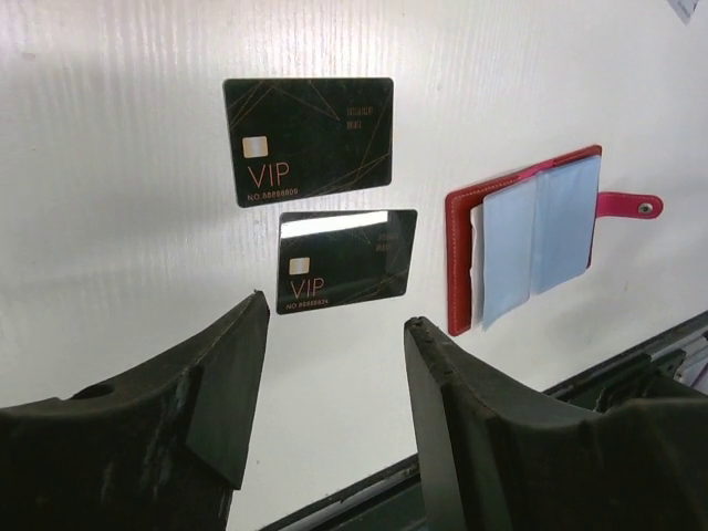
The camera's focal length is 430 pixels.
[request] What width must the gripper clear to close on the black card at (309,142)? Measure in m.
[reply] 0.053 m
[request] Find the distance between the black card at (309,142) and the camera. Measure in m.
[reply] 0.202 m
